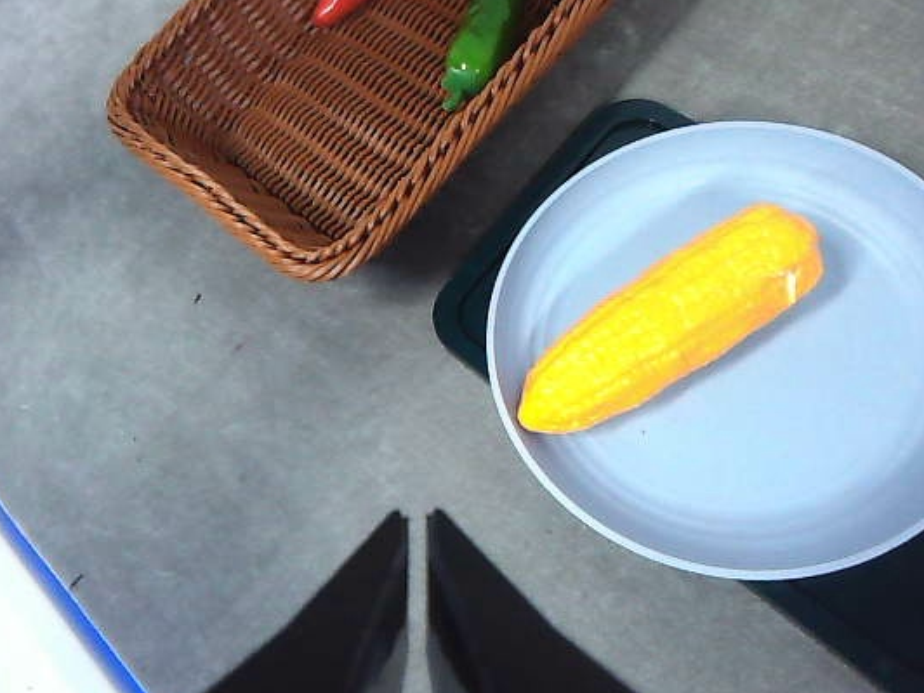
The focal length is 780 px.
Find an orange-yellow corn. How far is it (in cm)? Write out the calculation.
Pixel: (674, 316)
Endpoints: (520, 425), (812, 224)
Size in the image = √((812 − 520)² + (425 − 224)²) = 354 px
Physical size ≈ 13.9 cm
Distance = focal length × physical size ÷ size in the image = 780 × 13.9 ÷ 354 = 30.6 cm
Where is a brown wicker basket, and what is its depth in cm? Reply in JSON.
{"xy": [297, 141], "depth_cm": 43.9}
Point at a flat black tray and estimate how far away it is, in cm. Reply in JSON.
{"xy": [869, 624], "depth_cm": 29.3}
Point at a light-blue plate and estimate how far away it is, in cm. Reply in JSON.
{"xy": [817, 487], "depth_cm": 30.9}
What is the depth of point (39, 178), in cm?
50.4
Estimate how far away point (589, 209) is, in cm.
36.8
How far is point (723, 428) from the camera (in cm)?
32.7
